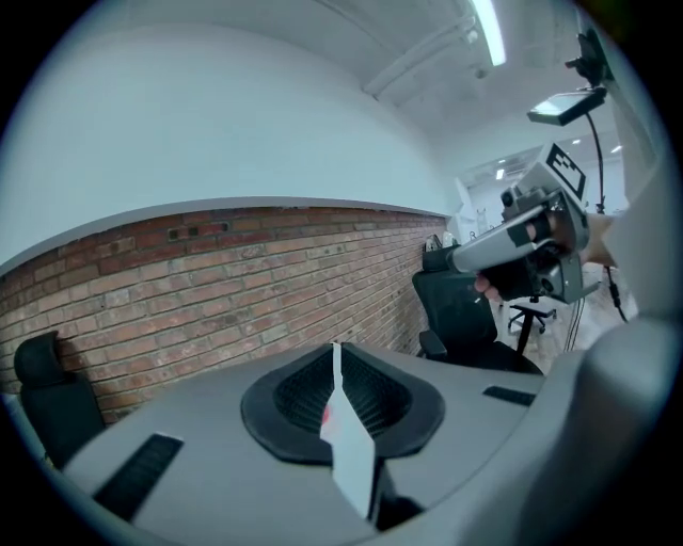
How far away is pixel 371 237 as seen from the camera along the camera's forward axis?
3.429ft

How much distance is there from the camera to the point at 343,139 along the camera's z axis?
2.583ft

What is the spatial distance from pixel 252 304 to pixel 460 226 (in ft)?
10.072

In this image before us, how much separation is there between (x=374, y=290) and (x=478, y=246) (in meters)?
0.902

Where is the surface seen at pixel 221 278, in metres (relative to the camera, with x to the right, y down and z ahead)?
(-0.426, 0.033, 0.503)

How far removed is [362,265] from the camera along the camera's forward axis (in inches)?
37.72

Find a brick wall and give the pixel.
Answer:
(215, 289)

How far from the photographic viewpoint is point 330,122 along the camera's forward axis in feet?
2.429

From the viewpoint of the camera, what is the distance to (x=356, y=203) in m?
0.833

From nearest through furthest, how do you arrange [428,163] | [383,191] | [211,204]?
[211,204] → [383,191] → [428,163]

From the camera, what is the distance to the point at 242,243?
0.562m

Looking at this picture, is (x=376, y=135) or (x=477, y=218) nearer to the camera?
(x=376, y=135)

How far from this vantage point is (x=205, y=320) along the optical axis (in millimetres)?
450

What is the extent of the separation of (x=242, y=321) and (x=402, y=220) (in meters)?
1.397

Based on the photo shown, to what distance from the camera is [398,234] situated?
1276 mm

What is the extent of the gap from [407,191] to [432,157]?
5.981 ft

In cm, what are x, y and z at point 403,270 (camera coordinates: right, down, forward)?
(52.5, 0.4, 126.0)
